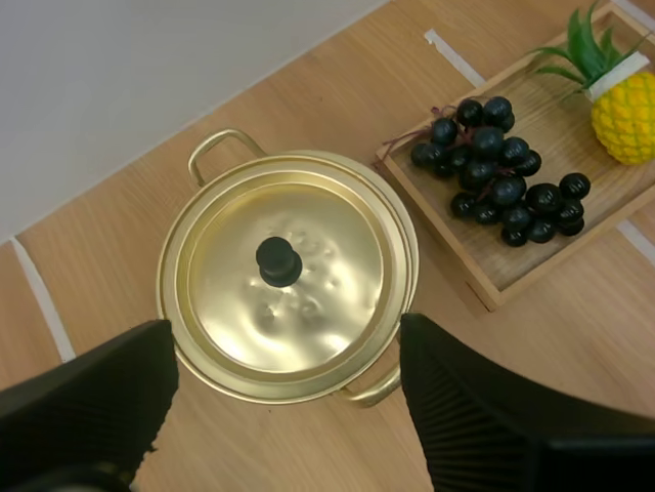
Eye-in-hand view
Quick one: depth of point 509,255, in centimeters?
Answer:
The camera sees point 509,255 at a depth of 32.1 cm.
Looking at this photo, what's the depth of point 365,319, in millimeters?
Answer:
Point 365,319 sits 259 mm from the camera.
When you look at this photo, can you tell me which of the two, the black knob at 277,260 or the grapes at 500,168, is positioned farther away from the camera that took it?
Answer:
Of the black knob at 277,260 and the grapes at 500,168, the one with the larger depth is the grapes.
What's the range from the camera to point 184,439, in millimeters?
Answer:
Along the camera's viewing axis, point 184,439 is 314 mm out.
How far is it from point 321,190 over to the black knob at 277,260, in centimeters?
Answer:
From point 321,190 to the black knob at 277,260 it is 7.4 cm.
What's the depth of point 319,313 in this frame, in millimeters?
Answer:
Point 319,313 lies at roughly 257 mm from the camera.
